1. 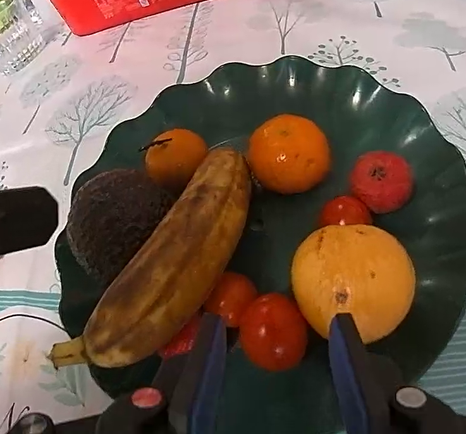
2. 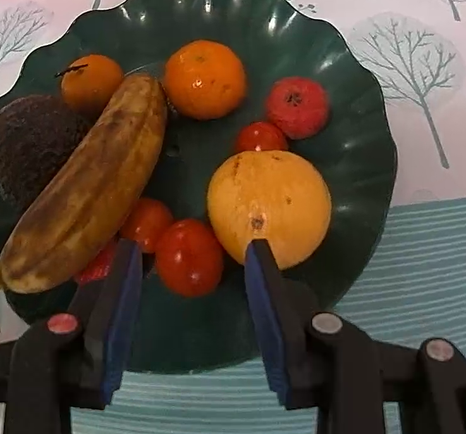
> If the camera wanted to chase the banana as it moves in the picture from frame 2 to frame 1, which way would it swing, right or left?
right
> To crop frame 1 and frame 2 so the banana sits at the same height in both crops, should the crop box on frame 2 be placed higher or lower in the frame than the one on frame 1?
higher
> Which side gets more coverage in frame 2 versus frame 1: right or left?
right
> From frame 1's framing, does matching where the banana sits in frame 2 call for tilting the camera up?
no
